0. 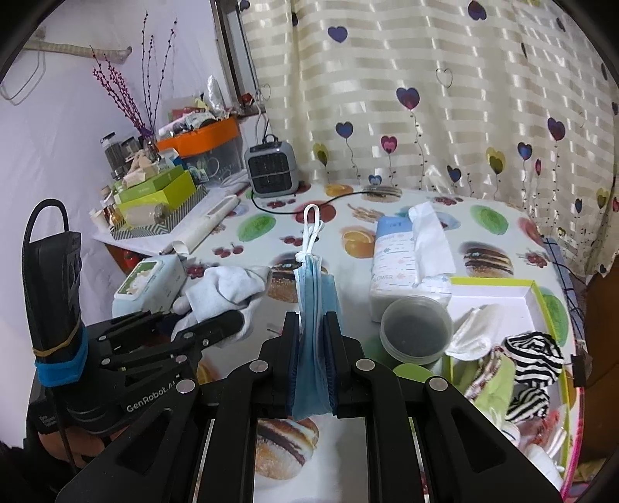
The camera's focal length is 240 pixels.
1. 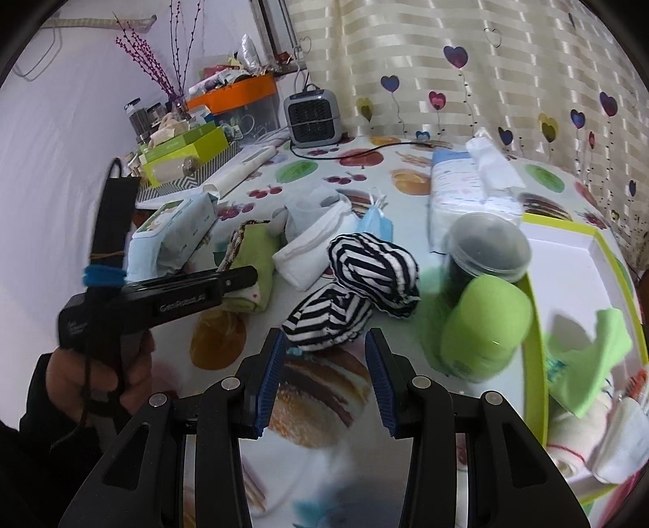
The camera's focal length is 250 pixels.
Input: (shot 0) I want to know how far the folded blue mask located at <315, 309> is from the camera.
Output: 11.7 centimeters
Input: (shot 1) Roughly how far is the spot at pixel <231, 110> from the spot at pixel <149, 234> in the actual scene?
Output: 56.7 centimeters
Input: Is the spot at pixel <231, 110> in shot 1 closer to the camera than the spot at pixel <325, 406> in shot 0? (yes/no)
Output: no
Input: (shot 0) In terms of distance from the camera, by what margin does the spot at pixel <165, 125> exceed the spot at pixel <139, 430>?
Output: 57.6 centimeters
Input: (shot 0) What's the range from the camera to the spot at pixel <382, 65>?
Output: 42.0 centimeters
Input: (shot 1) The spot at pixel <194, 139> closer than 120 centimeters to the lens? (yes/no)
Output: yes
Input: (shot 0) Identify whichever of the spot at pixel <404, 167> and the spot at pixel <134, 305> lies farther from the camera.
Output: the spot at pixel <404, 167>
